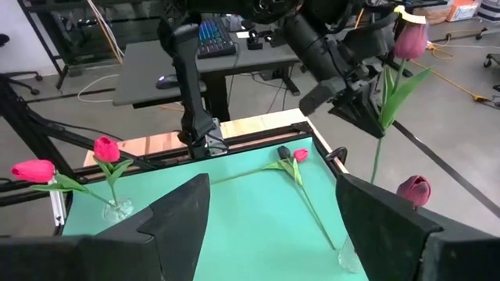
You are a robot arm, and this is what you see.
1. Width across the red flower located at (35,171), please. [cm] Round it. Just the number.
3
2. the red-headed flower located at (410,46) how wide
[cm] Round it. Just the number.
4
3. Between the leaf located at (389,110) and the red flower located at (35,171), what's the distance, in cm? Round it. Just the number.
50
